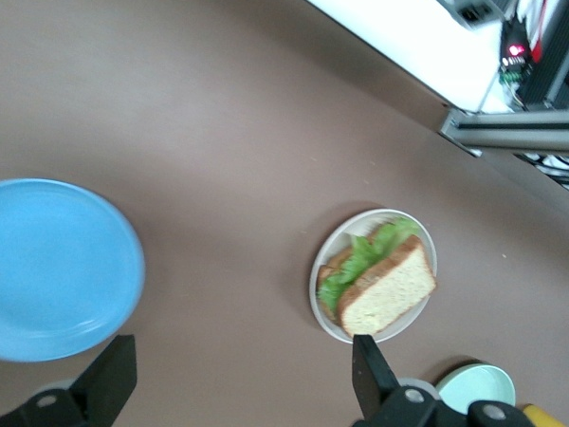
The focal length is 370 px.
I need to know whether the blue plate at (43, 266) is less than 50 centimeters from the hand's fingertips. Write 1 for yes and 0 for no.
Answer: 1
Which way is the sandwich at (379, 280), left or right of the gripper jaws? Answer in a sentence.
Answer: To grasp the sandwich at (379, 280), the jaws have to slide right.
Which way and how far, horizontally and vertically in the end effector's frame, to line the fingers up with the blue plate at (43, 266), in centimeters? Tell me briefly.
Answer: Shift 23.6 centimeters left and 2.7 centimeters down.
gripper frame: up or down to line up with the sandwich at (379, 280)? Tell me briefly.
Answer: Move down.
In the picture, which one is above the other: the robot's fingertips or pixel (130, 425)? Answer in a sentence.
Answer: The robot's fingertips appear above pixel (130, 425) in the picture.
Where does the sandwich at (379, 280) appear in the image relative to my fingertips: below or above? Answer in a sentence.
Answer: The sandwich at (379, 280) appears above the fingertips in the image.
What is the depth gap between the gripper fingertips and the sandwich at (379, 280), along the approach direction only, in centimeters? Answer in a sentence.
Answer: To be level with the sandwich at (379, 280), the gripper must still advance 29.2 centimeters.
